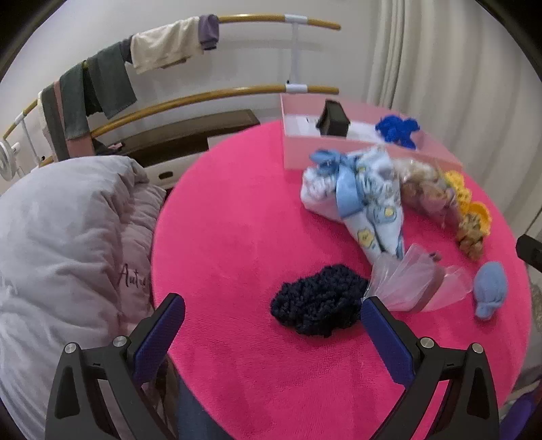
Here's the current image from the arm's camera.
Input: So how far is the spot at (205,143) from the spot at (231,279) (mm)? Roughly is fine.
Output: 1162 millimeters.
Input: please estimate depth for the spot at (246,393)
I need it in mm. Roughly is fine.
Output: 103 millimeters.
Input: What distance separates the spot at (137,352) from the camera (mm)? Roughly is fine.
Output: 58 millimeters.
Input: Does the spot at (376,307) or the spot at (176,67) sit farther from the camera?
Output: The spot at (176,67).
Input: Guess how far the spot at (205,143) is from the lens. I need it in mm. Roughly is fine.
Output: 1104 millimeters.
Input: For this image, determine the depth of the spot at (194,121). I need it in mm. Roughly is fine.
Output: 1166 millimeters.
Input: Distance from the spot at (176,67) to the spot at (246,393) (mm)? Roughly is fine.
Output: 1528 millimeters.
